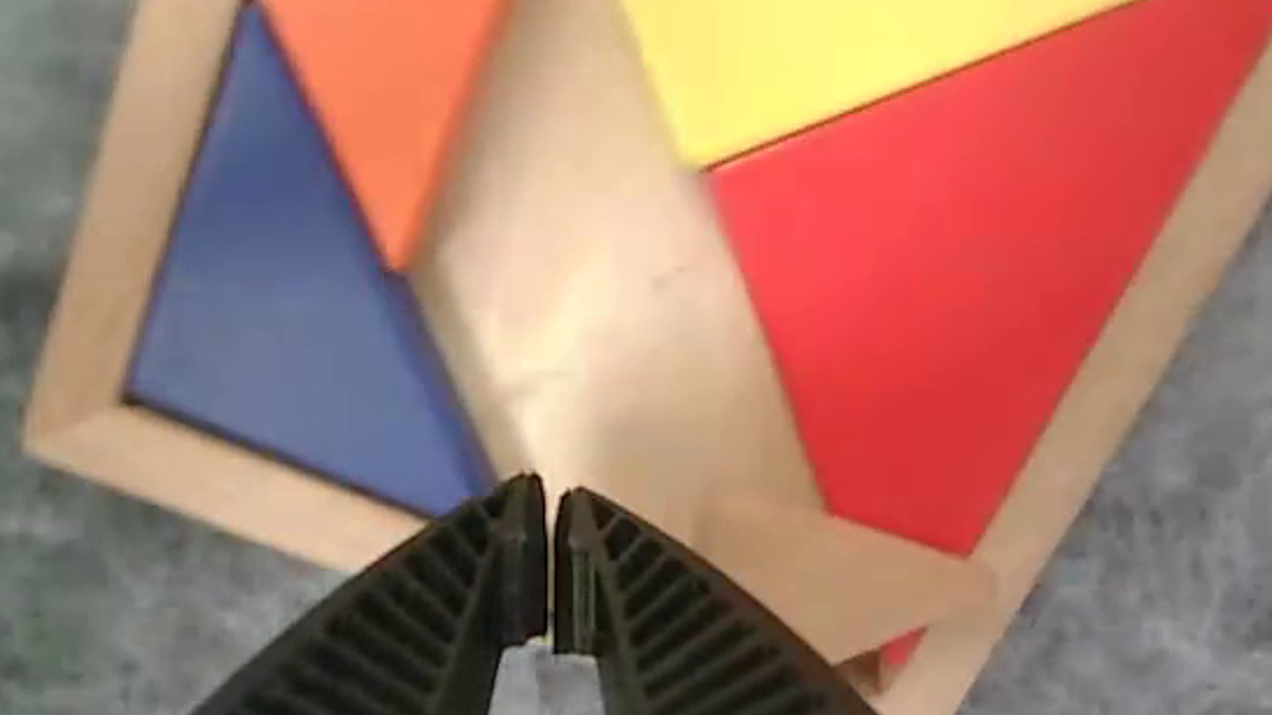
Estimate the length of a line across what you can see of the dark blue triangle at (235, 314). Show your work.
True size ≈ 3.3 cm
Opposite edges: (128, 371), (372, 243)
Size in the image = √((372 - 128)² + (371 - 243)²) = 276 px
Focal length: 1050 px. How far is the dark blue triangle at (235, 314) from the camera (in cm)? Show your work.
Distance from the camera = focal length · true size / size in the image = 1050 · 3.3 / 276 = 12.6 cm
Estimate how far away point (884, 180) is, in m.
0.119
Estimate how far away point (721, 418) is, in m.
0.135
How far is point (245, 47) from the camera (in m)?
0.114
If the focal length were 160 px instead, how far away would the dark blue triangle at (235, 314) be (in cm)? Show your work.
Distance from the camera = focal length · true size / size in the image = 160 · 3.3 / 276 = 1.9 cm
